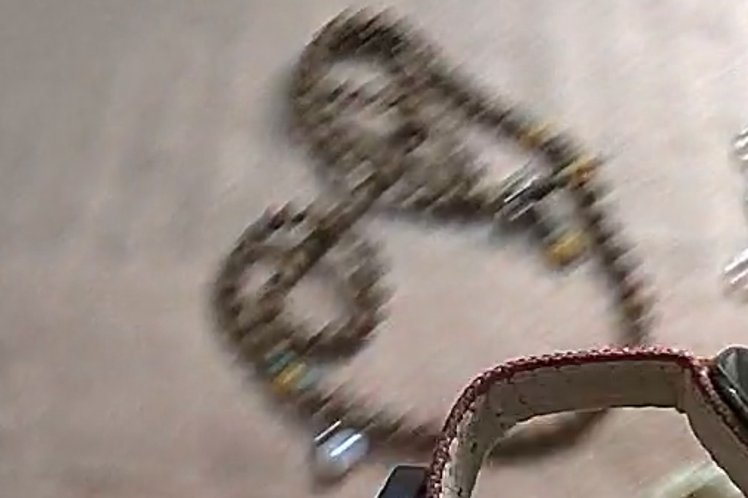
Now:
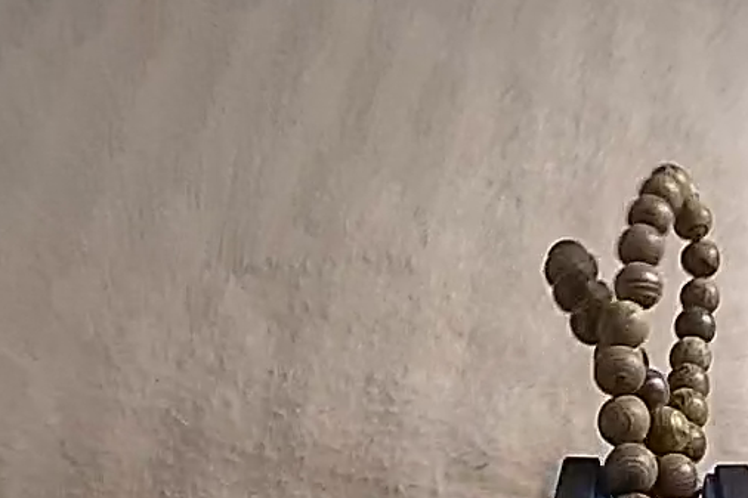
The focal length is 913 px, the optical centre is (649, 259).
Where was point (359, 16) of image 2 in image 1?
out of view
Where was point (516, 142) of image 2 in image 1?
out of view
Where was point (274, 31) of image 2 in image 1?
out of view
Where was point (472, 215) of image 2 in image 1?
out of view
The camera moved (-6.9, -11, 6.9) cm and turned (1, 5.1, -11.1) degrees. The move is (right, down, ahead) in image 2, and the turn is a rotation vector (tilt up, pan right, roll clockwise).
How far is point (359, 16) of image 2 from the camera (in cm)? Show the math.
In image 1: out of view, so can't triangulate
Depth by eye ≈ 24.0 cm
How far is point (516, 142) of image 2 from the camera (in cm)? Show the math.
In image 1: out of view, so can't triangulate
Depth by eye ≈ 23.7 cm
